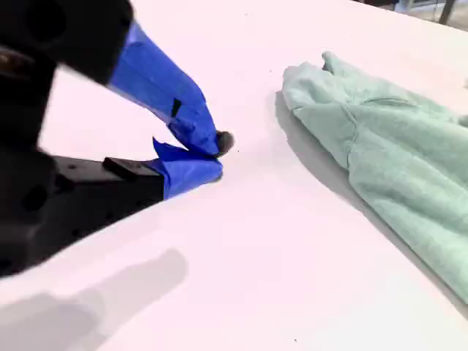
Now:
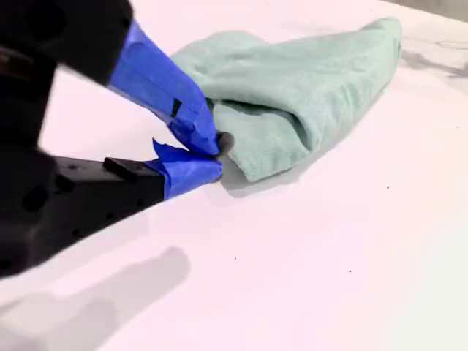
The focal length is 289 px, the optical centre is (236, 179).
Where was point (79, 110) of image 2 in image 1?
[145, 134]
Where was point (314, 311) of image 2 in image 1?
out of view
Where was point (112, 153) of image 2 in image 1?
hidden
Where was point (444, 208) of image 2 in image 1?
out of view
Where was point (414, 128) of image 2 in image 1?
out of view
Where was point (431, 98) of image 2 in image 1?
out of view
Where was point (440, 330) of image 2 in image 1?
out of view
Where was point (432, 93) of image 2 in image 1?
out of view
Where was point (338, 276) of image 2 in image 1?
out of view
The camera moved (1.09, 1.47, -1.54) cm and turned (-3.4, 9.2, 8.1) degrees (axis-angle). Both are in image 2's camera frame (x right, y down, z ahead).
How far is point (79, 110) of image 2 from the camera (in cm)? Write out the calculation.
Match in image 1: (145, 134)
Lens distortion: small
With the camera's turn undone = (145, 134) rotated by (3.4, -9.2, -8.1) degrees = (82, 130)
Parallax in y = 130 - 110 = 20 px
Pixels from centre = 130 - 179 = -49 px
Depth = (focal length * move down - pixels from centre * move ahead) / parallax = (289 * 1.47 - (-49) * (-1.54)) / 20 = (424.83 - 75.46) / 20 = 349.37 / 20 = 17.5 cm
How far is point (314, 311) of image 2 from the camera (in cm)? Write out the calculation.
Match in image 1: out of view, so can't triangulate
Estimated depth ~ 9.3 cm
